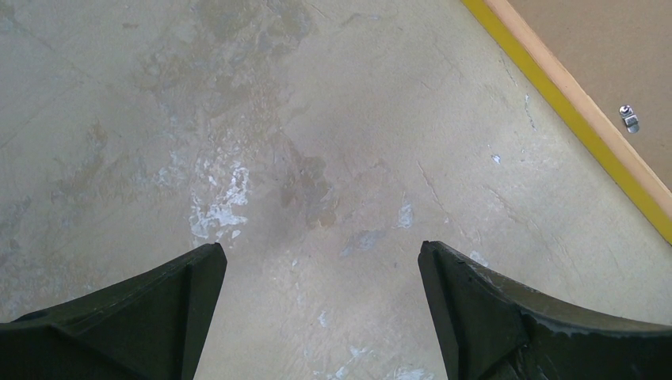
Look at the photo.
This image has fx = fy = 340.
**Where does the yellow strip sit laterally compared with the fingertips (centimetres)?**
right 19.2

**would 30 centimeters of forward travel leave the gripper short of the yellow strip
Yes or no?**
no

